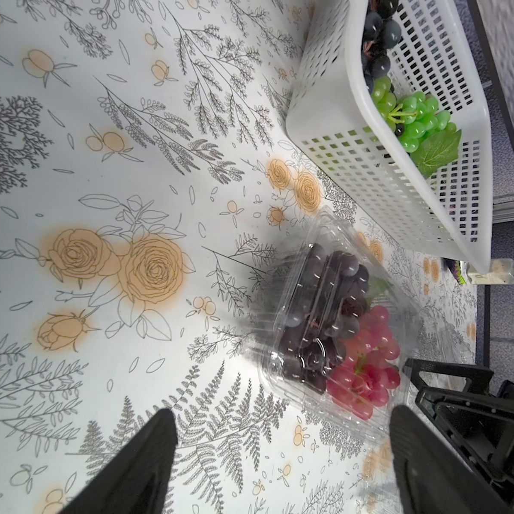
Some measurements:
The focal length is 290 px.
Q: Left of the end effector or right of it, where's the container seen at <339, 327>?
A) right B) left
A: A
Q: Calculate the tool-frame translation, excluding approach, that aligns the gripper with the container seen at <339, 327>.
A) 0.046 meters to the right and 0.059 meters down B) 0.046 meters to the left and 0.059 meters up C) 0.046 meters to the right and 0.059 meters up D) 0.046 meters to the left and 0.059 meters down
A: A
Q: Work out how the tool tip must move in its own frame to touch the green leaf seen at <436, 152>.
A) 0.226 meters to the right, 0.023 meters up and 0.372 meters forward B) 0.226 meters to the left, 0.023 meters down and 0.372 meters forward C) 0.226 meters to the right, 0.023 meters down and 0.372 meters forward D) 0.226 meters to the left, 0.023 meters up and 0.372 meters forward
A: A
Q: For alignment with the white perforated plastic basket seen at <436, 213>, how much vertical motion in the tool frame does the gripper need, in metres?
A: 0.002 meters up
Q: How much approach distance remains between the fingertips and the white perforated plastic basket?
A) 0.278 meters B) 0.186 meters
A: B
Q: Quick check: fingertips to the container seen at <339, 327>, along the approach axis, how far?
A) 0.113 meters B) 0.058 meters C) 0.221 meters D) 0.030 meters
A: A
